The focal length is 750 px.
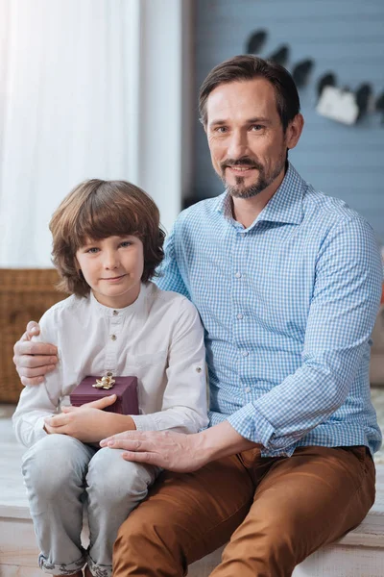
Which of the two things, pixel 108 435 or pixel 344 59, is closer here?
pixel 108 435

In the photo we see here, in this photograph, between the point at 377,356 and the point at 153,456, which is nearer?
the point at 153,456

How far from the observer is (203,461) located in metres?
1.45

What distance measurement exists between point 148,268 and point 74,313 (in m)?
0.19

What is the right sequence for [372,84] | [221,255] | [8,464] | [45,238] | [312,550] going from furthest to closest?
[372,84], [45,238], [8,464], [221,255], [312,550]

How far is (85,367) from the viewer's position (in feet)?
5.41

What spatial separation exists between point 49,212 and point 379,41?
227 cm

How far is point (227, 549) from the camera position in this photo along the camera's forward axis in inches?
52.2

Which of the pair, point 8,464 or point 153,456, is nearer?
point 153,456

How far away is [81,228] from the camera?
5.18 feet

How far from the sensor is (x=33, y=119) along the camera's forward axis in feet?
10.9

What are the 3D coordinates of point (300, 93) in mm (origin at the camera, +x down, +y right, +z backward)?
(-1135, 636, -4398)

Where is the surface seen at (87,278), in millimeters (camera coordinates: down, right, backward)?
(-22, -223, -1609)

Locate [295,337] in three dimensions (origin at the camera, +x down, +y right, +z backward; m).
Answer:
(0.11, 0.22, -1.64)

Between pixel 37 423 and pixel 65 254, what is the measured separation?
37 cm

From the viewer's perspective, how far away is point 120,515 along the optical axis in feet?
4.62

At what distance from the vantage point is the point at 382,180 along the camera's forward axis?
441cm

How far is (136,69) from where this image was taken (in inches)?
143

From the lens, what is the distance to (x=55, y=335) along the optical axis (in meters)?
1.65

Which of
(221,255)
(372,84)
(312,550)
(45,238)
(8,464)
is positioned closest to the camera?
(312,550)

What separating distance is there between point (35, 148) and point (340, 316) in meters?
2.20

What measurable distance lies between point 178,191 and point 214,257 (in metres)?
2.20

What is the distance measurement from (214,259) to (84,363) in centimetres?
38
